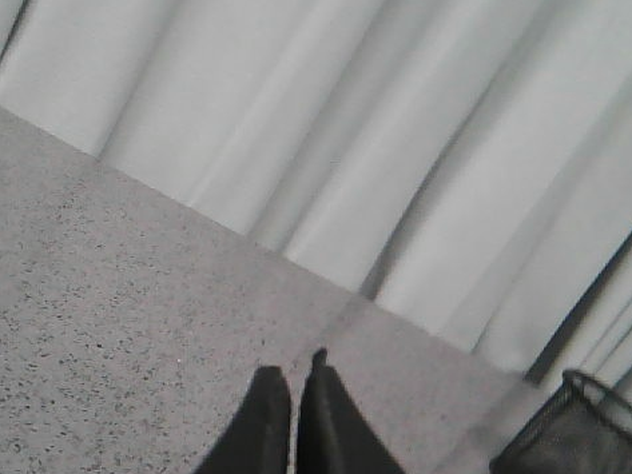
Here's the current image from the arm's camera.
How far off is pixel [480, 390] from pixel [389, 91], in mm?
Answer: Just about 301 millimeters.
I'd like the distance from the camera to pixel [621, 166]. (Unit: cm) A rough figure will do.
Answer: 70 centimeters or so.
